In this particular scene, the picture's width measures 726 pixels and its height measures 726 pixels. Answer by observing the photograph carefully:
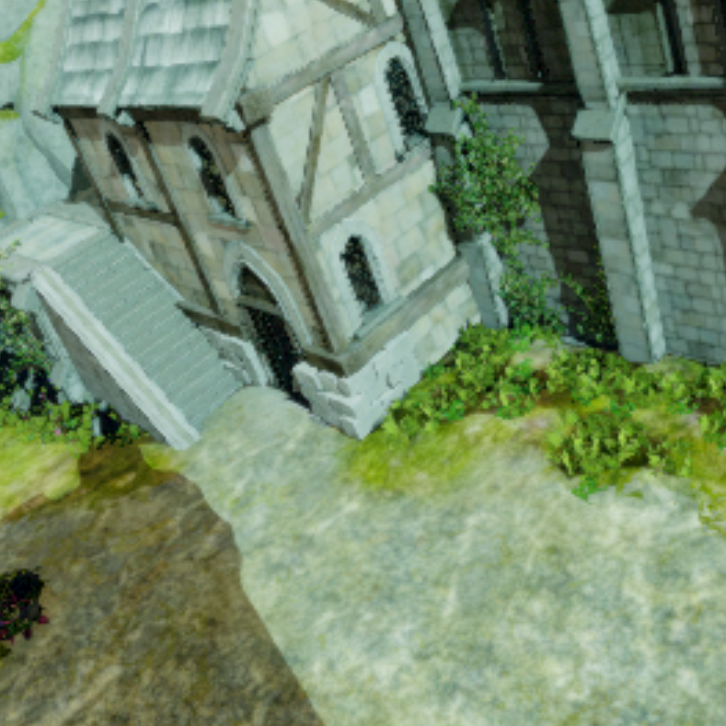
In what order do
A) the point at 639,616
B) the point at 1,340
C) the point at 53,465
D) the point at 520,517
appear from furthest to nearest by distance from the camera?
the point at 1,340
the point at 53,465
the point at 520,517
the point at 639,616

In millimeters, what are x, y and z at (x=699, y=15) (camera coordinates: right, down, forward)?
(5302, -5532, 13500)

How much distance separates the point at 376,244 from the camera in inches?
720

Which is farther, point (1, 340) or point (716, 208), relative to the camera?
point (1, 340)

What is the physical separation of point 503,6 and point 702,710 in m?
11.5

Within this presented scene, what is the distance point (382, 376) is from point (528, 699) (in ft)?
23.0

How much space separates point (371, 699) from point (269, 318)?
1035 centimetres

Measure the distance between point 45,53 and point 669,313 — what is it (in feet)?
65.3

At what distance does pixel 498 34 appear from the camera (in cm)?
1640

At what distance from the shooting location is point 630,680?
1312 centimetres

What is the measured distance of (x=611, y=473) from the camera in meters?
15.7

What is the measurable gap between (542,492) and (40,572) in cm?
1022

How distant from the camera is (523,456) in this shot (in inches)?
663

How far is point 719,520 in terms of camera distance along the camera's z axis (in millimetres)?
14331

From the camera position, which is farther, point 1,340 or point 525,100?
point 1,340

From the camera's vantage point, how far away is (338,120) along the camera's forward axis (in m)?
16.9

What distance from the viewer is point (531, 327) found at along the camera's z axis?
790 inches

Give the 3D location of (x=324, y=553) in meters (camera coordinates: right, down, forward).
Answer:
(-0.76, 3.21, 16.79)

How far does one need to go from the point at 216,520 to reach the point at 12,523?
214 inches

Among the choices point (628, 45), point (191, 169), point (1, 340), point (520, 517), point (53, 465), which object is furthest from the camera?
point (1, 340)

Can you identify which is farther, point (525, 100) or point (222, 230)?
point (222, 230)

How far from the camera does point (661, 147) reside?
50.5ft

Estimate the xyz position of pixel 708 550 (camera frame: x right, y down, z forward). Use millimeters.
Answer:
(4950, 2529, 13993)
